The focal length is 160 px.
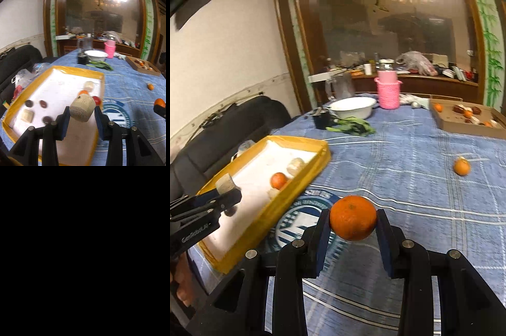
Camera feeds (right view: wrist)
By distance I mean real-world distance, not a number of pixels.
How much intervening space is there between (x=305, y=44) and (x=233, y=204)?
51.57 inches

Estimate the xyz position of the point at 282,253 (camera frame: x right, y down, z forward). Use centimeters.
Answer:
(-2.8, 4.1, 6.7)

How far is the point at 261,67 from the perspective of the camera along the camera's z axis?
1.17 m

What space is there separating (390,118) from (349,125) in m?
0.15

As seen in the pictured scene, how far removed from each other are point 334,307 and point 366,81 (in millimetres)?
1066

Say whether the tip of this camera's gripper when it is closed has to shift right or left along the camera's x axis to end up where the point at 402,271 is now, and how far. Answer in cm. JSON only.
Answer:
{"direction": "right", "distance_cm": 1.7}

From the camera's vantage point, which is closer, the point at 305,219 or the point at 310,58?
the point at 305,219

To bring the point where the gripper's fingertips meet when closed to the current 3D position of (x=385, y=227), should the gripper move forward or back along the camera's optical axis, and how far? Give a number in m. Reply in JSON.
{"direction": "back", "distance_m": 0.041}

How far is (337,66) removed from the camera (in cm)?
114.6

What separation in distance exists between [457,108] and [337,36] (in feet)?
3.74

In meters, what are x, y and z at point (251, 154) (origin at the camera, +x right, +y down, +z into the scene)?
(-0.242, -0.041, 0.400)

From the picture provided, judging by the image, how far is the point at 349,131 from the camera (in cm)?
40.9

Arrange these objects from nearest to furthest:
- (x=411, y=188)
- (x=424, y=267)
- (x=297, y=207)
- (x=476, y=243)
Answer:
(x=424, y=267) < (x=476, y=243) < (x=411, y=188) < (x=297, y=207)

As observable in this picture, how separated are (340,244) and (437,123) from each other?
0.42 meters

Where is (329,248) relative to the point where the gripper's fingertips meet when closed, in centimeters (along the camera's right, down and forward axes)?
(-2.5, 6.3, 5.9)

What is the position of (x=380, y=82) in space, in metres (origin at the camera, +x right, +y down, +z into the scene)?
(0.142, -0.297, 0.480)

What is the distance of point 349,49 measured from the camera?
39.85 inches

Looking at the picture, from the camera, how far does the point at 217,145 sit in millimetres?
841

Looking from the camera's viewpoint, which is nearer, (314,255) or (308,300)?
(314,255)

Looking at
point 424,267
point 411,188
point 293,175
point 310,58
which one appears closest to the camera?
point 424,267

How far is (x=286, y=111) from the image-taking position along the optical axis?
4.338 ft

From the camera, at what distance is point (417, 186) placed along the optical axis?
0.23 meters

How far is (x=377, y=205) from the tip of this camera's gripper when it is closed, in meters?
0.11

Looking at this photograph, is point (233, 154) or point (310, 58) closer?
point (233, 154)

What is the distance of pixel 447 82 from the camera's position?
638 mm

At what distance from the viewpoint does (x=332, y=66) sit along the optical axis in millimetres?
1159

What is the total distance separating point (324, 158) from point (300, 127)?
25.9cm
